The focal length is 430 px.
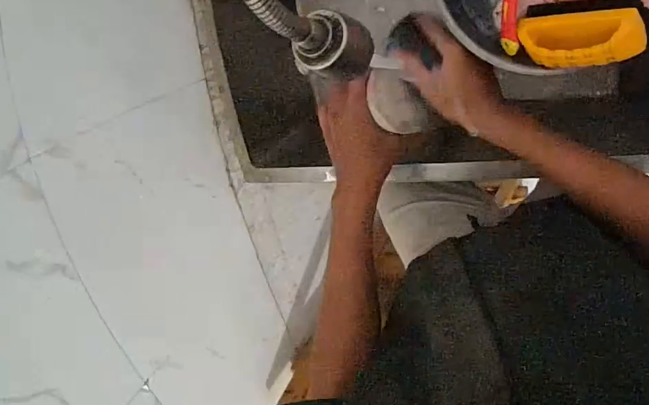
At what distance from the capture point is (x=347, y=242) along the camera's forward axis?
445 mm

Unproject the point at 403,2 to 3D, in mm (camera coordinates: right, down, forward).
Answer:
(112, -312, 605)

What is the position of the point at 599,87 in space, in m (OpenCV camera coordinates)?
(0.395, -0.164, 0.509)

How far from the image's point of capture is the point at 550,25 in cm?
31.1

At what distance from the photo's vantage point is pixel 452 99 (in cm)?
40.3

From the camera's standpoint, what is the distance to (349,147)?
441 millimetres

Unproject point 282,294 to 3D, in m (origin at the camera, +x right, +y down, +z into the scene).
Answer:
(-0.083, 0.167, 0.773)

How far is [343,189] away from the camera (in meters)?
0.46

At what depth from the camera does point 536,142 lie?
0.37 metres

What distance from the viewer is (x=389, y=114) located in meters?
0.43

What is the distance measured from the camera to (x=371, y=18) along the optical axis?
637 mm

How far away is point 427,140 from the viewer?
47.5 cm

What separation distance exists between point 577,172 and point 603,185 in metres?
0.03
